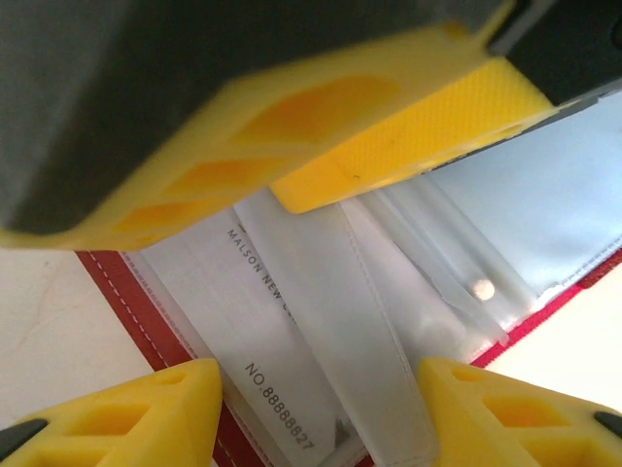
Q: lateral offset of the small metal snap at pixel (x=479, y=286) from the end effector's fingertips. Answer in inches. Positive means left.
-1.7
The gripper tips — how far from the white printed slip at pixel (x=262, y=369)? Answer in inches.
0.7
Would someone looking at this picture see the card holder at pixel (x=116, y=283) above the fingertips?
yes
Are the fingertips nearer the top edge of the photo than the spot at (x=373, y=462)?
yes
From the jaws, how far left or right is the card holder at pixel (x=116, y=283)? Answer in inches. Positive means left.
2.3
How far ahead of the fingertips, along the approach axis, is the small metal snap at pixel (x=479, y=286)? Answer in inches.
0.7
